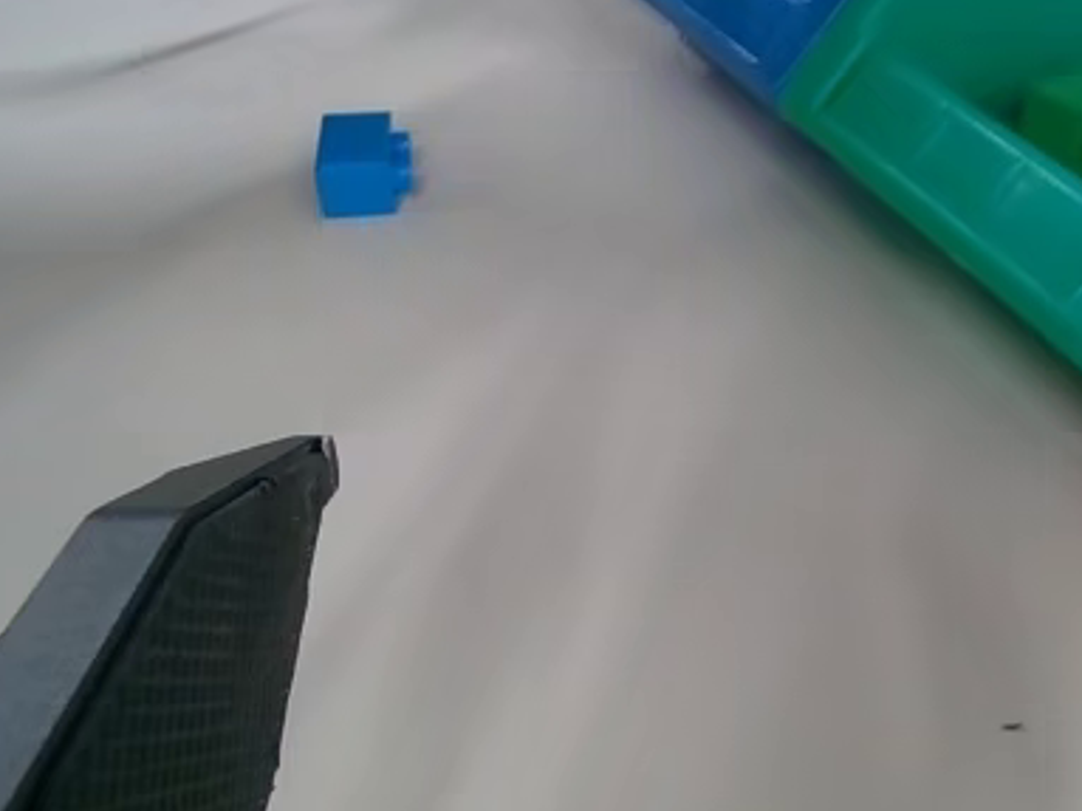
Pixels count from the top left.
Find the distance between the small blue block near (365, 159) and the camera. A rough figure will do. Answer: 28 cm
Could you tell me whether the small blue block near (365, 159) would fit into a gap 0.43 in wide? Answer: no
